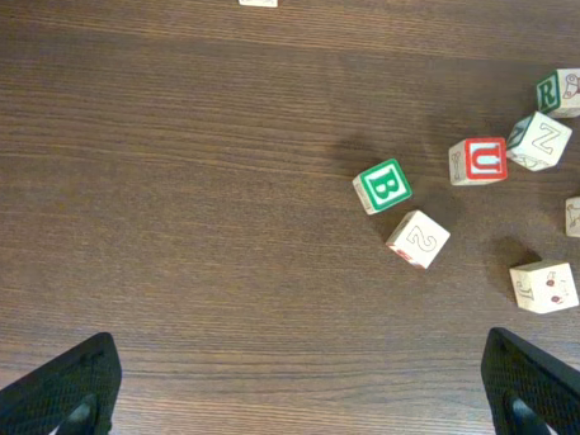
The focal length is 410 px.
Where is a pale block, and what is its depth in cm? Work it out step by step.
Location: (418, 240)
Opposite edges: (398, 224), (437, 253)
Apparent span = √((437 − 398)² + (253 − 224)²) = 49 px
Actual span ≈ 3.4 cm
Depth = focal length × actual span / apparent span = 410 × 3.4 / 49 = 28.4 cm
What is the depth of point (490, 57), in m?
0.34
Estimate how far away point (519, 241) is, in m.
0.32
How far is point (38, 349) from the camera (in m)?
0.31
